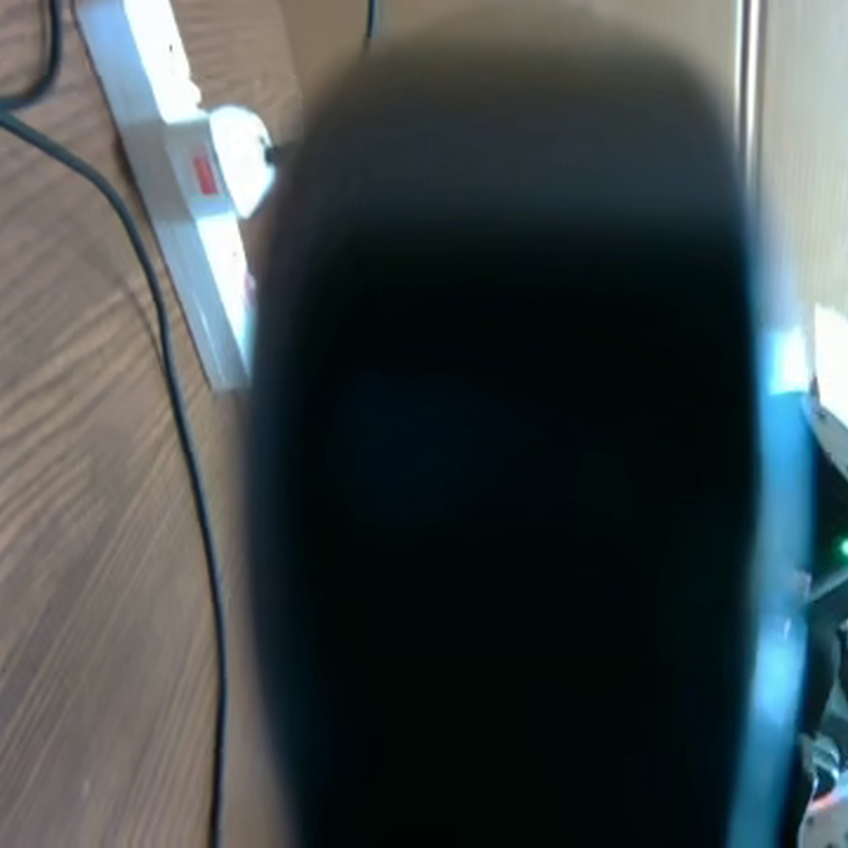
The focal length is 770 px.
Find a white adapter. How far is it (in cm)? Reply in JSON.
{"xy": [196, 151], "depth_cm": 36.1}
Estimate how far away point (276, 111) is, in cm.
63.1
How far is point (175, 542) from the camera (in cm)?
37.7
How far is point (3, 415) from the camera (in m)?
0.264
